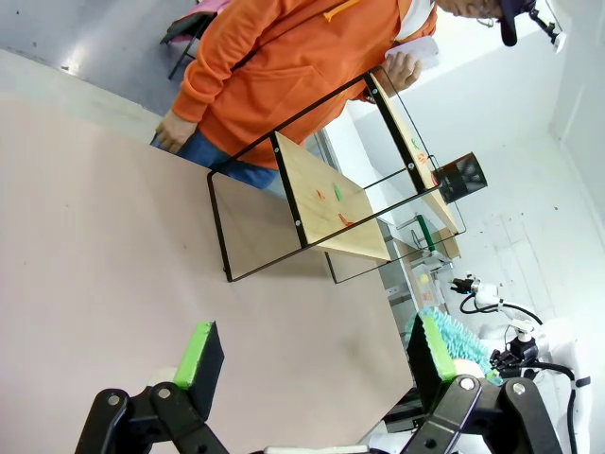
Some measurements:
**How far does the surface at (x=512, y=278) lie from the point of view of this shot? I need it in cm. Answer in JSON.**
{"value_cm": 333.8}

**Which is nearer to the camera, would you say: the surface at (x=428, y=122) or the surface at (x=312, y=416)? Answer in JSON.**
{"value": "surface at (x=312, y=416)"}

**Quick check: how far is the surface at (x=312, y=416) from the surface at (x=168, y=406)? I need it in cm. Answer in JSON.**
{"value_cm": 56.2}

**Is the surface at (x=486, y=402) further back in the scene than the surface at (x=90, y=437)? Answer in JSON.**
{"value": true}

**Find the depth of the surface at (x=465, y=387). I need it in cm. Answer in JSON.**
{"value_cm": 9.3}

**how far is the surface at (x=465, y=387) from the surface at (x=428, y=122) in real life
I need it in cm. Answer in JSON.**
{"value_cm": 329.8}

